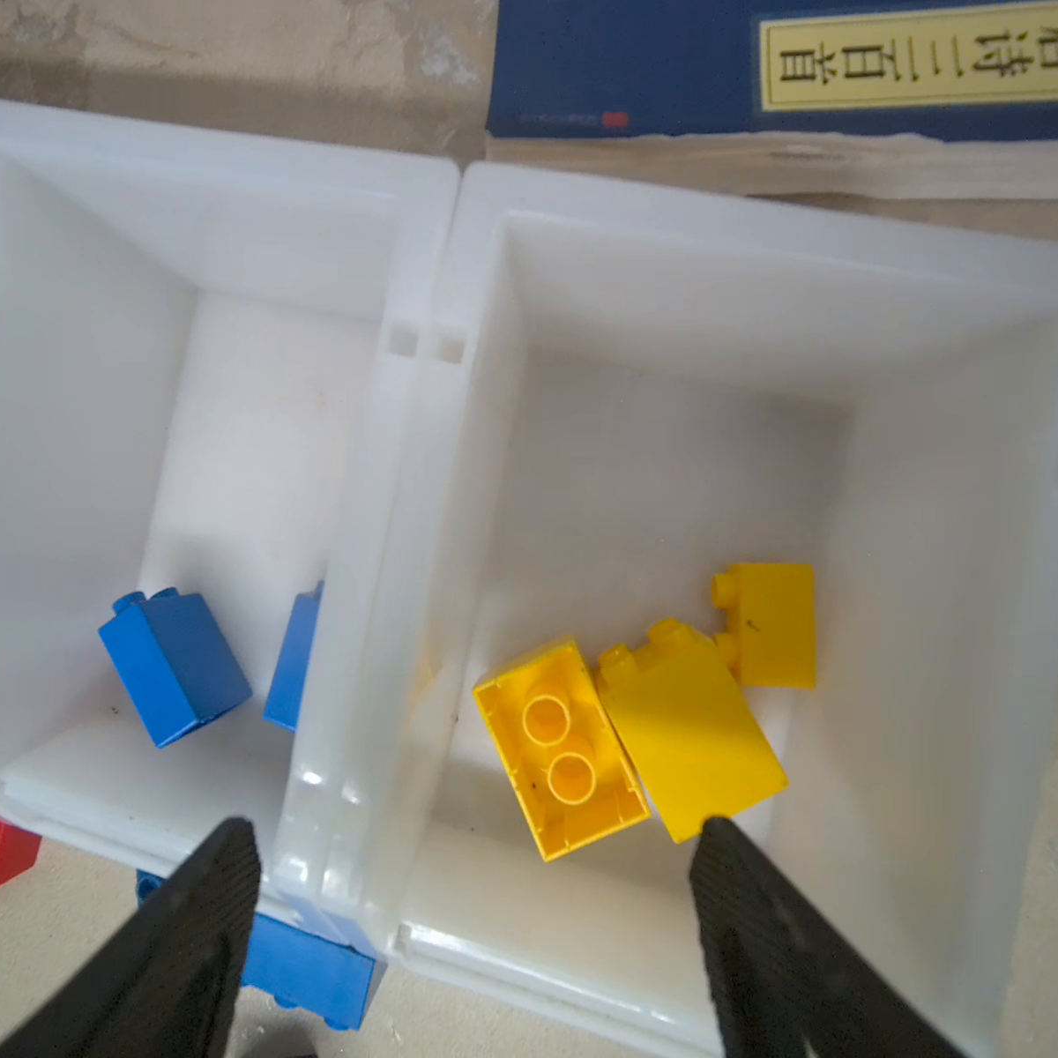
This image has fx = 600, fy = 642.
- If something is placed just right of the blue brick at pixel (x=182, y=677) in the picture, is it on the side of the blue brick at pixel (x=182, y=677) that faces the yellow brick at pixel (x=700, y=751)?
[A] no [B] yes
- B
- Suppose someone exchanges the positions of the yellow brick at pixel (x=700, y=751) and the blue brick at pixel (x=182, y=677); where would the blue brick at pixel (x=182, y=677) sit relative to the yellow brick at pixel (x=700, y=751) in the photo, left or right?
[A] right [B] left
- A
